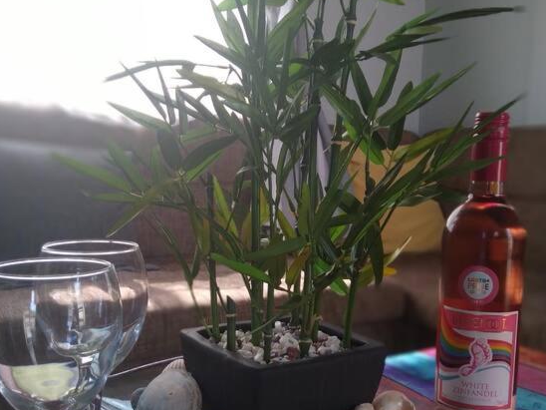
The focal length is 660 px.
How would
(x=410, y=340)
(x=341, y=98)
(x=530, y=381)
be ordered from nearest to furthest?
1. (x=341, y=98)
2. (x=530, y=381)
3. (x=410, y=340)

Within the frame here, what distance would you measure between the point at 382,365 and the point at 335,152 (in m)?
0.20

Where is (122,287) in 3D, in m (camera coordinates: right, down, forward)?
(-0.11, 0.06, 0.49)

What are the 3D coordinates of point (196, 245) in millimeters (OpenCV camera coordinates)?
(-67, 36, 581)

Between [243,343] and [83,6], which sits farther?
[83,6]

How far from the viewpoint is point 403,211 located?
2.30m

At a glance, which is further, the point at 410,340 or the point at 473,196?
the point at 410,340

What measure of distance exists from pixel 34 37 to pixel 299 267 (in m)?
1.86

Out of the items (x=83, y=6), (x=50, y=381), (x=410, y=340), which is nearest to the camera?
(x=50, y=381)

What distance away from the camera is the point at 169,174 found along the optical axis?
547mm

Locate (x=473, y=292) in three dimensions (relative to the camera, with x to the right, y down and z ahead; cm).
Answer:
(19, 8, 63)

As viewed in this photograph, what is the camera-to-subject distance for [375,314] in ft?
5.84

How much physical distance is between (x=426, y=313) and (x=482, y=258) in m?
1.20

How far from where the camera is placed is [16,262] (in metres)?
0.41

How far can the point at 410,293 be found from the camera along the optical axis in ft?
6.03

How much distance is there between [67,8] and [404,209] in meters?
1.30

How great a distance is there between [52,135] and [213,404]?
1.57 metres

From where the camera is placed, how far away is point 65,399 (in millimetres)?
384

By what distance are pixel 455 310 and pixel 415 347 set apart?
4.32 feet

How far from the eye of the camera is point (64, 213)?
1.62 metres

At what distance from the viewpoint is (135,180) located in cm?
56

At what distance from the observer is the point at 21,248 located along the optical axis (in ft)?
5.20
